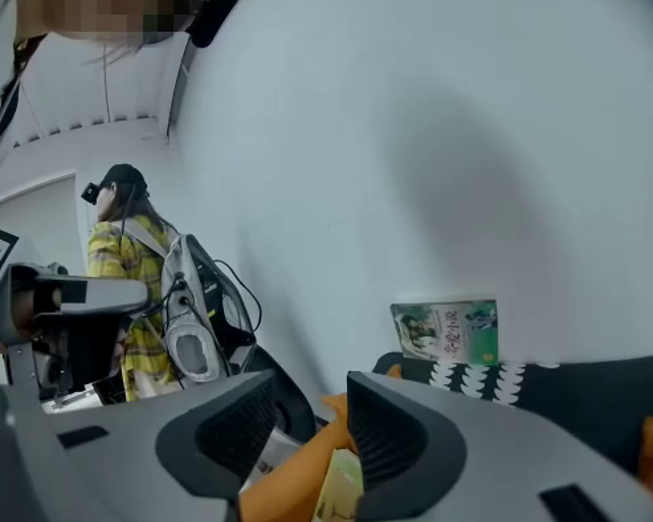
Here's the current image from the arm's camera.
pixel (158, 171) → pixel (460, 371) length (cm): 254.2
pixel (162, 202) camera depth (cm): 154.3
direct distance pixel (211, 245)–pixel (203, 186) (cm): 41.3
pixel (354, 175) camera distance (cm): 46.0
pixel (460, 371)/pixel (244, 141) farther from lens: pixel (244, 141)
foreground pick, pixel (158, 171) vs pixel (203, 186): pixel (203, 186)
depth at pixel (211, 245) (cm): 127.1
